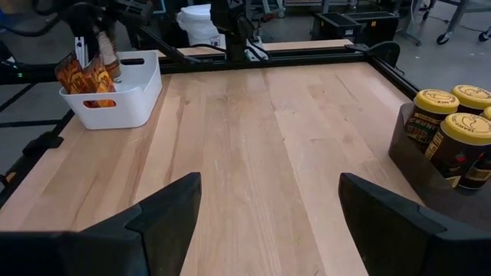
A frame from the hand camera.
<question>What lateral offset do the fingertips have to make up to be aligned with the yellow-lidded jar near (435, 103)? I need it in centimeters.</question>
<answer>right by 23.2</answer>
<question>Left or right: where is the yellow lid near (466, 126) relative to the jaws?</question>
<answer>right</answer>
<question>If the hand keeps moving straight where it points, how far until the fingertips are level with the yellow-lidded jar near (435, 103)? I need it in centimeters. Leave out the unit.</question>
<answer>21.9</answer>
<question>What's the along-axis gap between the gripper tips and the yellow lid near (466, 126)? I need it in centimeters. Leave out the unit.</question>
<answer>17.0</answer>
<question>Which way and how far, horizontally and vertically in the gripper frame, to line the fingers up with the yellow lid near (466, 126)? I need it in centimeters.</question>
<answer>right by 23.6, then down by 2.9</answer>
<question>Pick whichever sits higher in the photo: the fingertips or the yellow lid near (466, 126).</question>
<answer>the yellow lid near (466, 126)</answer>
